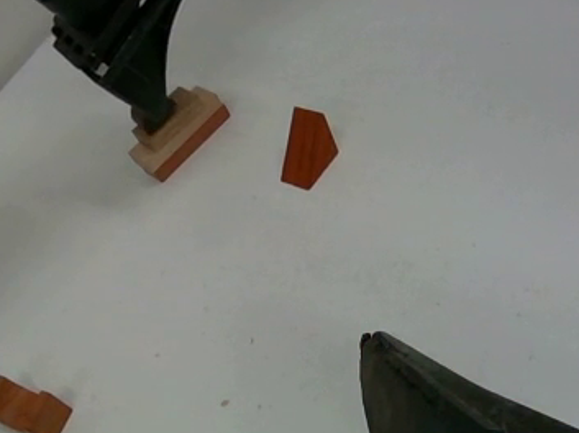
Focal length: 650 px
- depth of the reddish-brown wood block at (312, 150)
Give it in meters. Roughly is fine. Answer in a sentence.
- The estimated depth of the reddish-brown wood block at (312, 150) from the camera is 0.49 m.
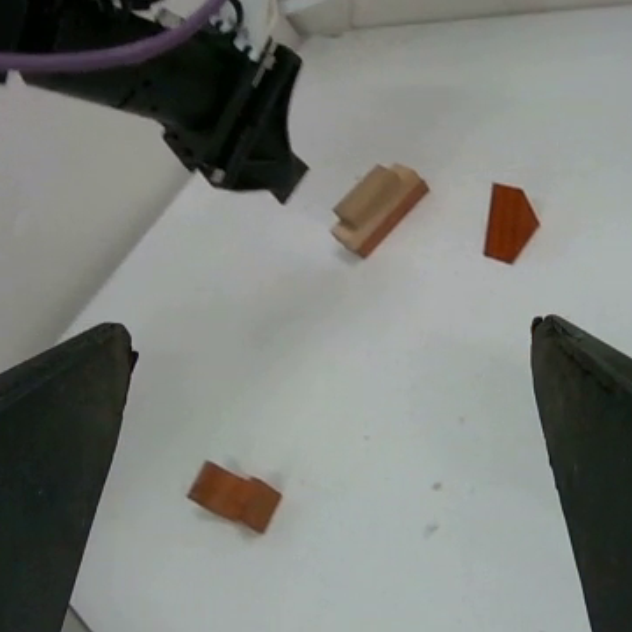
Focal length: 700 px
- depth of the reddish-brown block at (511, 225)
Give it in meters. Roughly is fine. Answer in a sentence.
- The estimated depth of the reddish-brown block at (511, 225) from the camera is 0.53 m.
